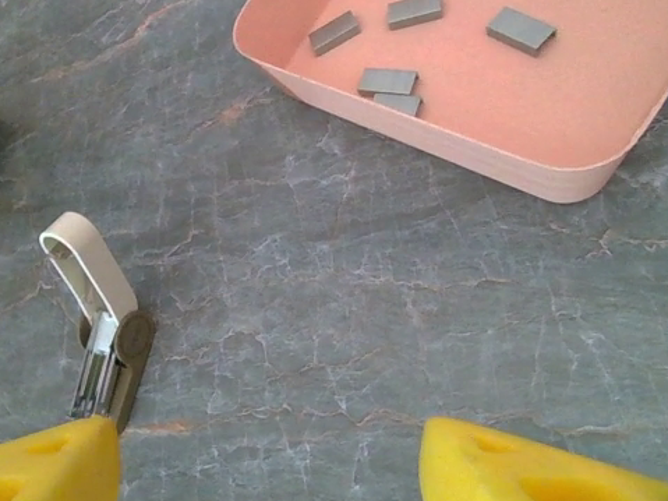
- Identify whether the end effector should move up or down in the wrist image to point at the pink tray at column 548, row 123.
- up
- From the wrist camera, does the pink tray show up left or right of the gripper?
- right
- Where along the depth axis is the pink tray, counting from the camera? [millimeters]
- 225 millimetres
